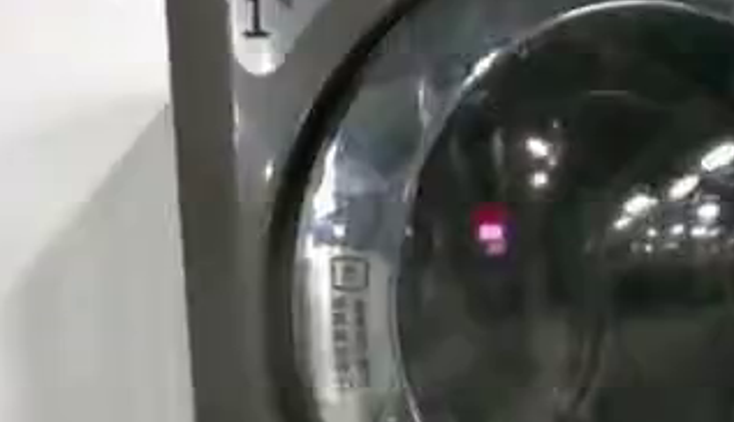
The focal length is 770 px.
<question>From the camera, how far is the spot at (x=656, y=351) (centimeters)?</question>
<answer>60.0 cm</answer>
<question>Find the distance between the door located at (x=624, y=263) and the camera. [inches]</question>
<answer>24.0 in</answer>
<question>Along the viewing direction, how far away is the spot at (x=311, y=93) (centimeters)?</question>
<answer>56.9 cm</answer>
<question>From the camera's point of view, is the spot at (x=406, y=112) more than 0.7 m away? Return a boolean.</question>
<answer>False</answer>
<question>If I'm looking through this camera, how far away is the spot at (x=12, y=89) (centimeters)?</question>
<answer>133.1 cm</answer>
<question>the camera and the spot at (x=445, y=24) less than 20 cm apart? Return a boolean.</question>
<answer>False</answer>
